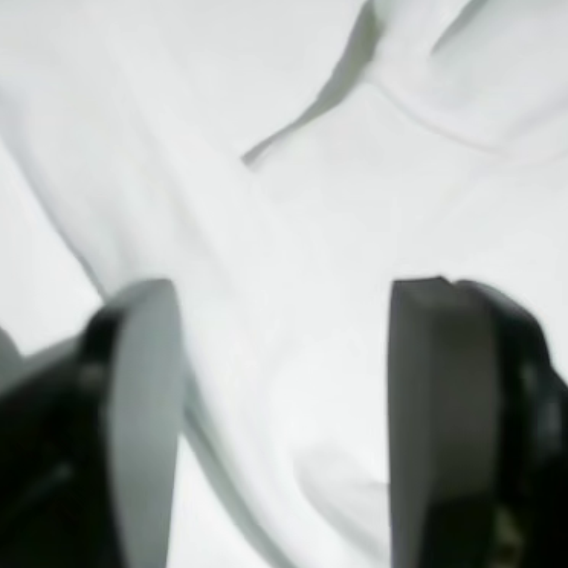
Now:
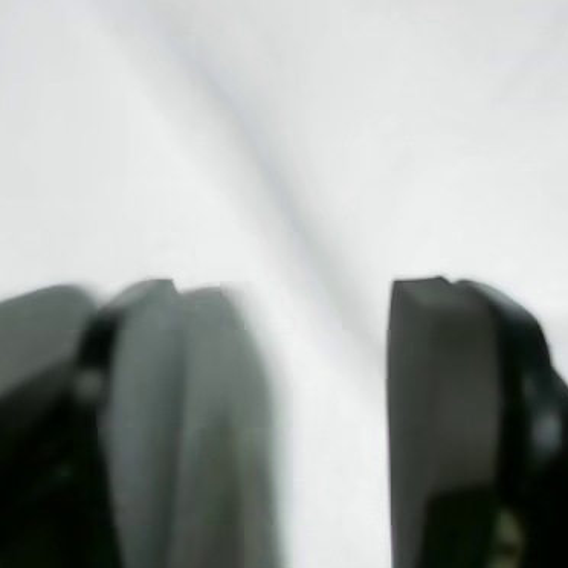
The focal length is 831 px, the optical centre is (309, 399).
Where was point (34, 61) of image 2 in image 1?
out of view
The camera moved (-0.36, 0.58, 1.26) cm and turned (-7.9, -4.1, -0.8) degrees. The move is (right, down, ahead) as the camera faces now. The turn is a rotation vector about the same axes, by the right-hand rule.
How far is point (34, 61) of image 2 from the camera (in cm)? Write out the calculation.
In image 1: out of view, so can't triangulate
Depth ≈ 16.2 cm
